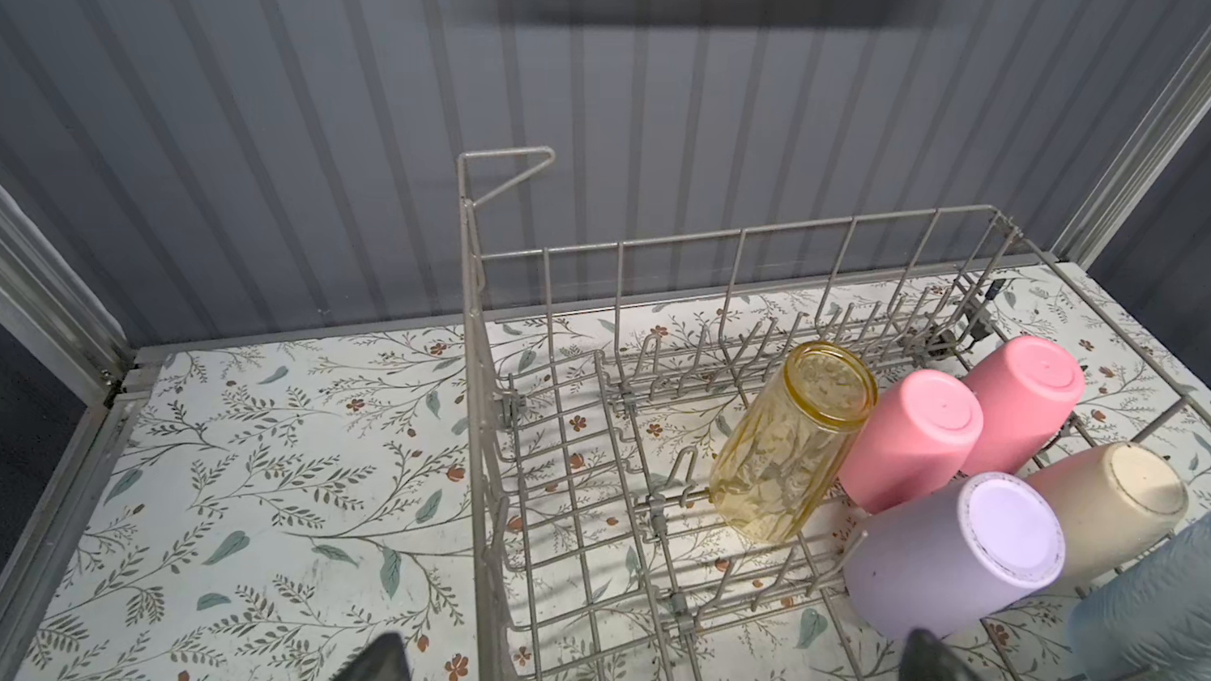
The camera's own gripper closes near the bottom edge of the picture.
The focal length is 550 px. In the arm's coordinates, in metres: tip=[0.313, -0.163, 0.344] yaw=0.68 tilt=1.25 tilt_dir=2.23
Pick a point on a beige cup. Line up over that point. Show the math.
Beige cup: at (1114, 490)
Spot straight below the gripper: below the picture
Error right in the picture ≈ 0.311 m
Error up in the picture ≈ 0.155 m
Picture right, in the arm's axes = (cos(yaw), sin(yaw)) = (cos(0.68), sin(0.68)) = (0.778, 0.629)
Picture up, in the arm's axes = (-sin(yaw), cos(yaw)) = (-0.629, 0.778)
Move = error right × picture right + error up × picture up = 0.311 × (0.778, 0.629) + 0.155 × (-0.629, 0.778) = (0.144, 0.316) m
Target = tip + move = (0.313, -0.163) + (0.144, 0.316) = (0.457, 0.153) m
Distance to move = √(0.144² + 0.316²) = 0.347 m
Lined up already (within 0.02 m)? 0.347 ≥ 0.02, so no
